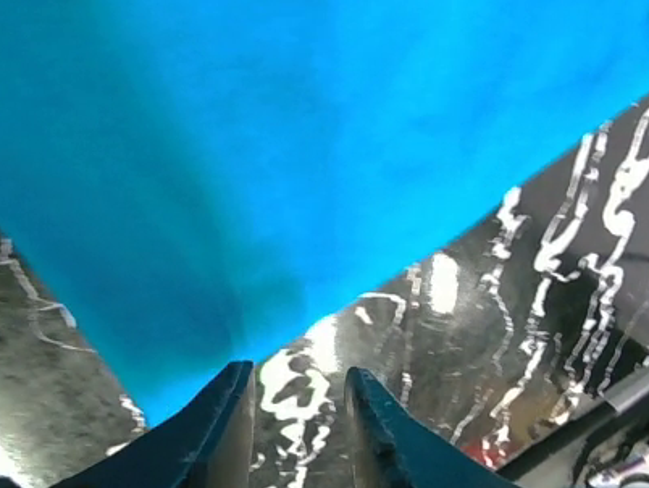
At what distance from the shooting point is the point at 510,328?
28.8 cm

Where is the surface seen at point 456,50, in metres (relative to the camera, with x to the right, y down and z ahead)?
(0.031, -0.046, 0.155)

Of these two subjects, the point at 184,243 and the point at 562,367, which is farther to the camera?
the point at 562,367

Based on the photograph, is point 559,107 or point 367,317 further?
point 367,317

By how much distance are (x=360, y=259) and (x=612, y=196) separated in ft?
0.496

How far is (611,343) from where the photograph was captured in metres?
0.373

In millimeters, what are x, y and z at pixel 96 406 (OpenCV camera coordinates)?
(-63, 45, 169)

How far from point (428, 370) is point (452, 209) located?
101mm

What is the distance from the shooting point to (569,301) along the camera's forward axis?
0.307 metres

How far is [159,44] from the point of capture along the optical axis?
0.374 feet

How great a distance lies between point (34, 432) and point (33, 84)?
0.099 meters

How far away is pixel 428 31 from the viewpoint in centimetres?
14.6

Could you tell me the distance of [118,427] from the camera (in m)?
0.179

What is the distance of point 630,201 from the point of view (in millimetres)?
283

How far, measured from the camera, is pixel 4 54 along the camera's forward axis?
0.333 ft

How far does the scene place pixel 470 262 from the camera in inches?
9.34

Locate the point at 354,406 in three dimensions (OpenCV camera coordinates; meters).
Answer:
(0.006, 0.032, 0.121)

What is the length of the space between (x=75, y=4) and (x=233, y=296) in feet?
0.240

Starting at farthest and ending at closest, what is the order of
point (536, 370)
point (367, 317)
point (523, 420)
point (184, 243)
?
1. point (523, 420)
2. point (536, 370)
3. point (367, 317)
4. point (184, 243)

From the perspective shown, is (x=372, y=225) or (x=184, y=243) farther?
(x=372, y=225)

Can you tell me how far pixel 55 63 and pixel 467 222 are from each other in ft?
0.421

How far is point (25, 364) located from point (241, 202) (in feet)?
0.221

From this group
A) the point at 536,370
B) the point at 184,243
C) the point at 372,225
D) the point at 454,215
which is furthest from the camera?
the point at 536,370
